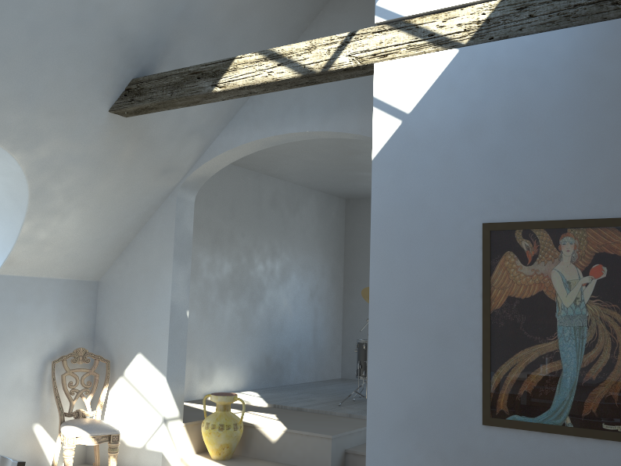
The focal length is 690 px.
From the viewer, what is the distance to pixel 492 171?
3.73 metres

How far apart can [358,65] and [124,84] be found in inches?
80.4

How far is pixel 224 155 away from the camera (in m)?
6.48

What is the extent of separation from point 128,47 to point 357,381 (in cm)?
712

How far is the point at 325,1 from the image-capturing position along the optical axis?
19.5 feet

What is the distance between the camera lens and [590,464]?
333cm

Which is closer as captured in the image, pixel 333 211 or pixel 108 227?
pixel 108 227

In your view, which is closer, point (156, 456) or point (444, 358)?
point (444, 358)

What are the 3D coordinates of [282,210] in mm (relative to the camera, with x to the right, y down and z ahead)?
(-403, -323, 10026)

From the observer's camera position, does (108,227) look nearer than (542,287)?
No

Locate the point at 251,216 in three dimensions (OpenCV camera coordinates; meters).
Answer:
(-0.80, -0.22, 9.38)

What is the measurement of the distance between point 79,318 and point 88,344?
293 mm

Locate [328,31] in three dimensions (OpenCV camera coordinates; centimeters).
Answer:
(15, -173, 594)

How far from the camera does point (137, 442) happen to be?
21.6 ft

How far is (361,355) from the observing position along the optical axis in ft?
28.2

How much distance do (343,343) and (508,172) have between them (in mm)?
7971

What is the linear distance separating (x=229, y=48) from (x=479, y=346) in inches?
131

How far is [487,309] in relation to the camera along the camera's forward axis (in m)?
3.66

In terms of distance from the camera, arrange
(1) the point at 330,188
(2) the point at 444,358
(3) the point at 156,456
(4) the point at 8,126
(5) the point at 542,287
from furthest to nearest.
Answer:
(1) the point at 330,188 → (3) the point at 156,456 → (4) the point at 8,126 → (2) the point at 444,358 → (5) the point at 542,287

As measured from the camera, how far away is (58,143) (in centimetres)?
539

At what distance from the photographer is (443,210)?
3857 millimetres

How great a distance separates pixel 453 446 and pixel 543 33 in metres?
2.22

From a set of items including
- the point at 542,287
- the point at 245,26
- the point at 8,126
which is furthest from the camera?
the point at 245,26
